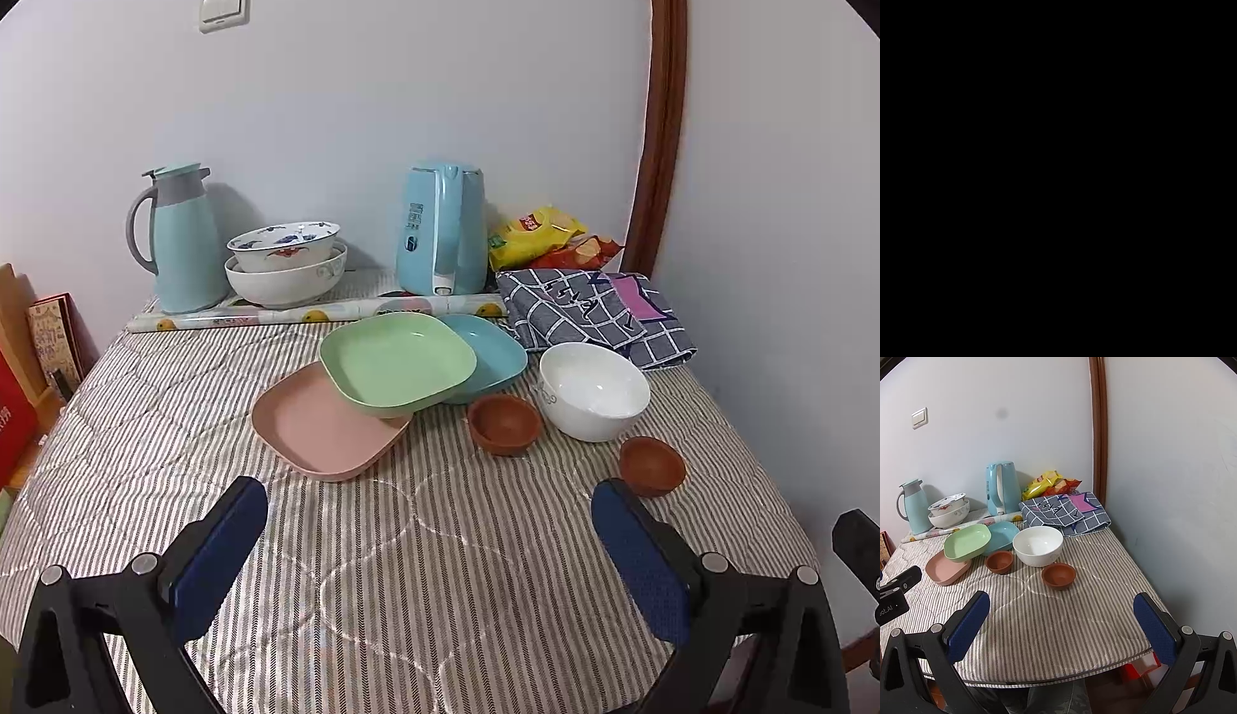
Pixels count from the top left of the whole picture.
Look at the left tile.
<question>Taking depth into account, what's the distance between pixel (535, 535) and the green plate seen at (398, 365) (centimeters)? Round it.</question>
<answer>22</answer>
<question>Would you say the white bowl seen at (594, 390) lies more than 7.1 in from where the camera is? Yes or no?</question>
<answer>Yes</answer>
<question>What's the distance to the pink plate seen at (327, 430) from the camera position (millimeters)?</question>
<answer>364</answer>
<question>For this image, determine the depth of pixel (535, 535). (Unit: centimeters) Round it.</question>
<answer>29</answer>
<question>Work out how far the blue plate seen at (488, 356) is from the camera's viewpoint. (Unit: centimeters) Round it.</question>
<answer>48</answer>
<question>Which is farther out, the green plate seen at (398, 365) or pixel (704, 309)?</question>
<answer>pixel (704, 309)</answer>
